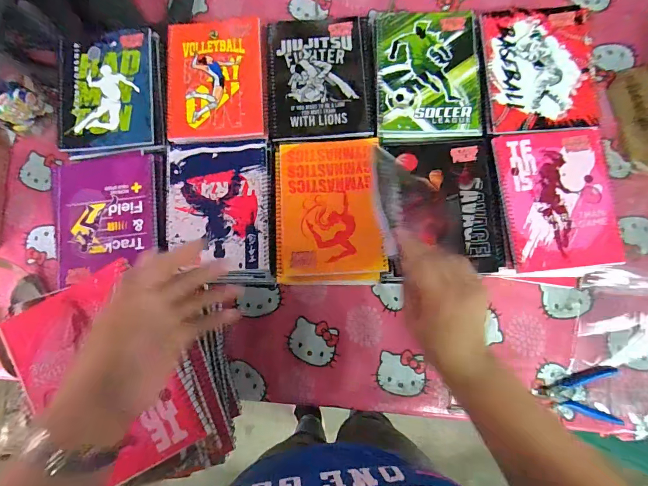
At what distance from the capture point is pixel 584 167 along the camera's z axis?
54.1cm

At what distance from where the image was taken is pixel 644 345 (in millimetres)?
588

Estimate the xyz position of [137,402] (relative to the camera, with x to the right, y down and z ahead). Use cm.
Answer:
(-14.5, 12.4, 26.9)

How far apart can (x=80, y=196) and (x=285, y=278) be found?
1.108 ft

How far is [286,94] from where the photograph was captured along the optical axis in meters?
0.573

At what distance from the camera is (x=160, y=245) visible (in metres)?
0.529

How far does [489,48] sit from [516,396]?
1.640 feet

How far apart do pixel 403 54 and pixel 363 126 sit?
0.131 m

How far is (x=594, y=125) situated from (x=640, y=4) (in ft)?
1.114

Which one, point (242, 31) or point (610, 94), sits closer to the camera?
point (242, 31)

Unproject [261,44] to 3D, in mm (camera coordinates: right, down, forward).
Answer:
(-101, -312, 586)

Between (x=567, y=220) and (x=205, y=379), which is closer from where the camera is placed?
(x=205, y=379)

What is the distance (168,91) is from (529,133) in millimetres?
550

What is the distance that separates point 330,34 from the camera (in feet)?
1.925

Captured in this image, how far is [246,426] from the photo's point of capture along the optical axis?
119.0 cm

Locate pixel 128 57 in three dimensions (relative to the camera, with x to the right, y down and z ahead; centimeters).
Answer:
(-31.6, -29.8, 58.7)

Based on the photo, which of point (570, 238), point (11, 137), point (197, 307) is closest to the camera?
point (197, 307)

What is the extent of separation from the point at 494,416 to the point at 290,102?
492mm

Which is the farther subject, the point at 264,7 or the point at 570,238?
the point at 264,7

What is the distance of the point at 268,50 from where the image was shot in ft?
1.915

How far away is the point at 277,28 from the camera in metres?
0.590

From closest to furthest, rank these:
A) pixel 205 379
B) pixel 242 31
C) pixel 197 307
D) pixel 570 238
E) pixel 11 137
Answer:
1. pixel 197 307
2. pixel 205 379
3. pixel 570 238
4. pixel 242 31
5. pixel 11 137

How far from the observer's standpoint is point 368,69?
577 millimetres
